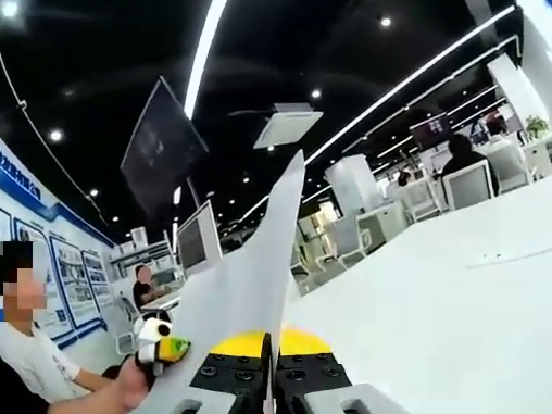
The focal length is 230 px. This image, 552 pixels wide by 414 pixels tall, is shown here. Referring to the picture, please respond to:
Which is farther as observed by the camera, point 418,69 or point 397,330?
point 418,69

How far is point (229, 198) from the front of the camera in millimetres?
5645

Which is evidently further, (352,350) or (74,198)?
(74,198)

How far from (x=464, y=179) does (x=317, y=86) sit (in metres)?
2.674

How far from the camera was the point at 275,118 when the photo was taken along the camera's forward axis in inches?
121.02

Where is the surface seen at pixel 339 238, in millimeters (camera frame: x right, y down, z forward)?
(740, 358, 2574)

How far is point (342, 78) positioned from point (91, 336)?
4.987m

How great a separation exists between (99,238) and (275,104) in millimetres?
4222

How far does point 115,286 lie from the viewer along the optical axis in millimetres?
3473

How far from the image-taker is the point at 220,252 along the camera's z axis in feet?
2.278

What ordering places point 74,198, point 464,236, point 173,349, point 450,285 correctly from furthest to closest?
point 74,198 > point 464,236 > point 450,285 > point 173,349

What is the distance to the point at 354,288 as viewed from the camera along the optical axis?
521 mm

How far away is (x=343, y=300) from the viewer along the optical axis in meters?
0.468

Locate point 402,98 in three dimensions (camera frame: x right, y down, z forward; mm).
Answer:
(2800, -2480, 4118)

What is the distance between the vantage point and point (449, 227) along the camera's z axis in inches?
23.65

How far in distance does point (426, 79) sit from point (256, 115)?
3673 millimetres

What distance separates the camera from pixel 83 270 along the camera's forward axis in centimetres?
232.1

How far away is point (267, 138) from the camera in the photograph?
11.662ft

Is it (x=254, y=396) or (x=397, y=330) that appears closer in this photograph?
(x=254, y=396)

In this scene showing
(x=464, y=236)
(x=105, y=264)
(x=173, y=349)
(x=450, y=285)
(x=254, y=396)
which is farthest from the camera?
(x=105, y=264)

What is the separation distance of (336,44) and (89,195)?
175.53 inches

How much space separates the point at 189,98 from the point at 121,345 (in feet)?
9.087

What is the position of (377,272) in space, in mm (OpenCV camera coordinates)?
(278, 172, 562)
